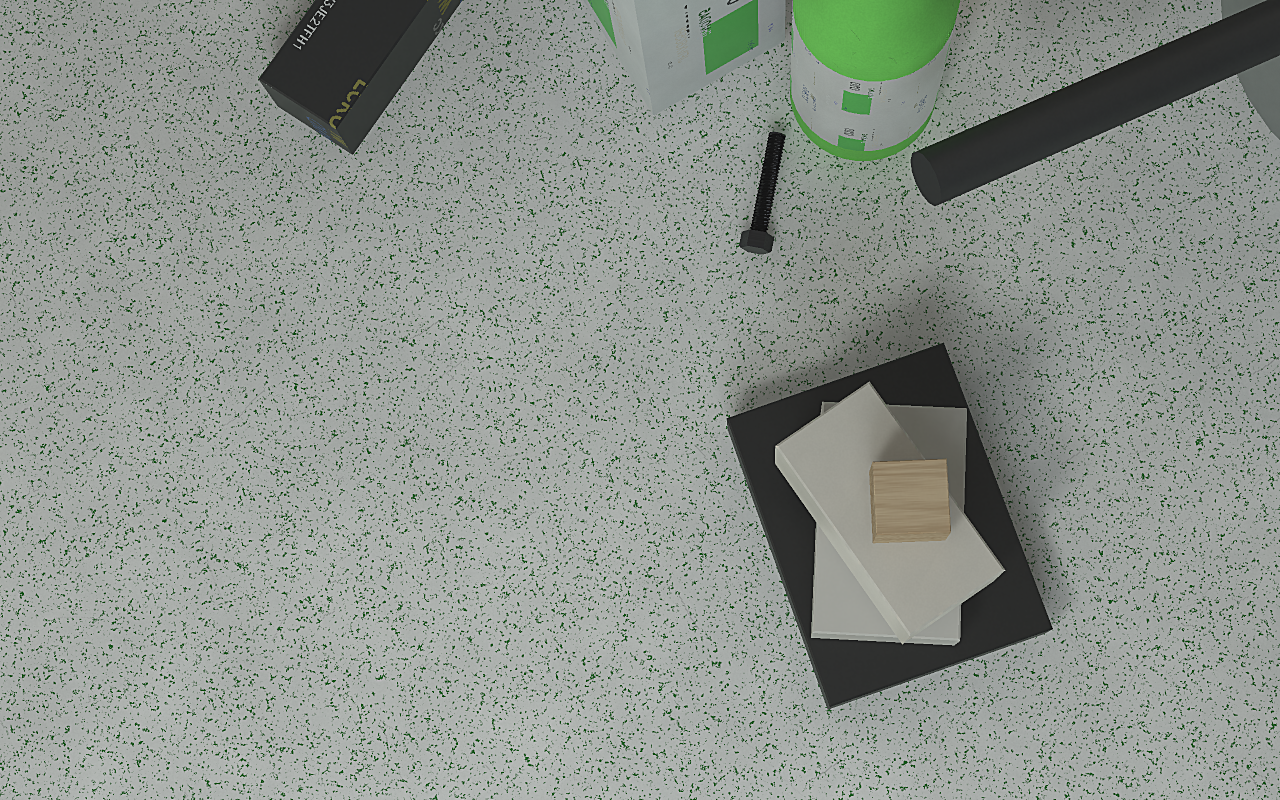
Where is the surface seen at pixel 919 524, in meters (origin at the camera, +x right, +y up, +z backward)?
(0.101, -0.045, -0.760)

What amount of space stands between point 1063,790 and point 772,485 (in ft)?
0.57

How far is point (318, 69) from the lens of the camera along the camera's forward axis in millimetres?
903

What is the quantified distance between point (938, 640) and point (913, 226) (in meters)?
0.19

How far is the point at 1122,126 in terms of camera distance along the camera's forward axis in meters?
0.92

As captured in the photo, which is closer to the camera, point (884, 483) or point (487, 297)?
point (884, 483)

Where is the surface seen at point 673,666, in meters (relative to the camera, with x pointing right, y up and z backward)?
(0.014, -0.112, -0.886)

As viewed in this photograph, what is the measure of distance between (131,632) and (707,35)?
0.35 meters

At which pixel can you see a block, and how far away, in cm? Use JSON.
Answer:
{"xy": [909, 501], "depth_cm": 76.2}

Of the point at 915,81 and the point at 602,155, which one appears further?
the point at 602,155

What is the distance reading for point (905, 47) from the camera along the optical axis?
2.608 ft

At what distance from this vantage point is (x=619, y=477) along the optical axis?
90.2 cm

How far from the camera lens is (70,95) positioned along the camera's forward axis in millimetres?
949

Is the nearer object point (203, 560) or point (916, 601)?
point (916, 601)

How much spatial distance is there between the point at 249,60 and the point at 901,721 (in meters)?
0.41

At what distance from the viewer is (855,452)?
2.604 ft

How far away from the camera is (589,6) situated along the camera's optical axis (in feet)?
3.06

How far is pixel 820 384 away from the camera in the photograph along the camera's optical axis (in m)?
0.91
